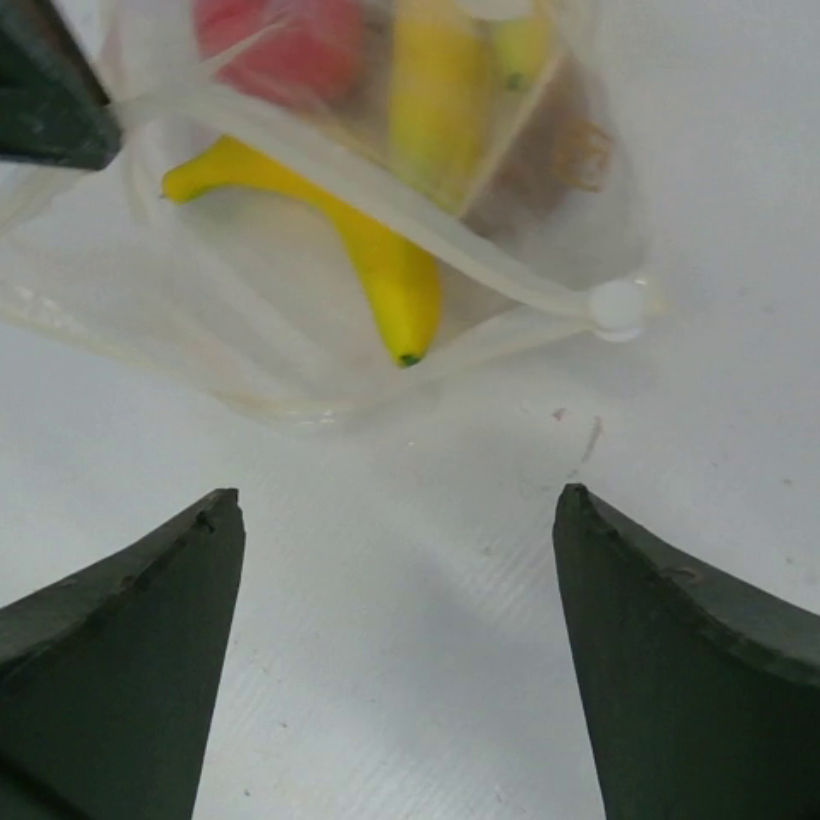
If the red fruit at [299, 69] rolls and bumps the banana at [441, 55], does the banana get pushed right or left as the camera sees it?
Right
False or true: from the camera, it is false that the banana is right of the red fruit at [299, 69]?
False
